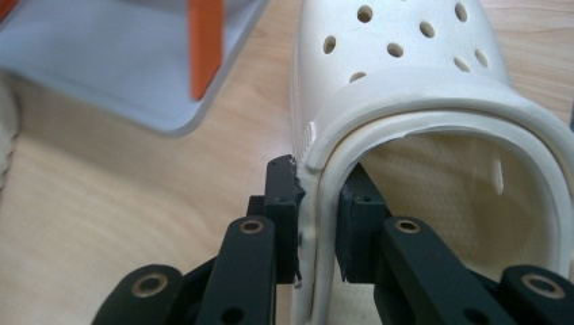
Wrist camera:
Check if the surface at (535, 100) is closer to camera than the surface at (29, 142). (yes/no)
yes

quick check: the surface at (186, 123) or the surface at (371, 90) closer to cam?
Measured from the camera, the closer of the surface at (186, 123) and the surface at (371, 90) is the surface at (371, 90).

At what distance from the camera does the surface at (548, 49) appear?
The estimated depth of the surface at (548, 49) from the camera is 207 mm.

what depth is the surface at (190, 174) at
The estimated depth of the surface at (190, 174) from the camera is 214 mm.

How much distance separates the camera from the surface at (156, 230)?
Looking through the camera, the surface at (156, 230) is about 204 mm away.

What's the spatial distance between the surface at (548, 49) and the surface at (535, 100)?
The surface at (548, 49) and the surface at (535, 100) are 43 mm apart.

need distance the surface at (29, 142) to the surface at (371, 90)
As the crow flies, the surface at (29, 142) to the surface at (371, 90) is 287 mm.

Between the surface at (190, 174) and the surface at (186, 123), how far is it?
The vector from the surface at (186, 123) to the surface at (190, 174) has a length of 37 mm.

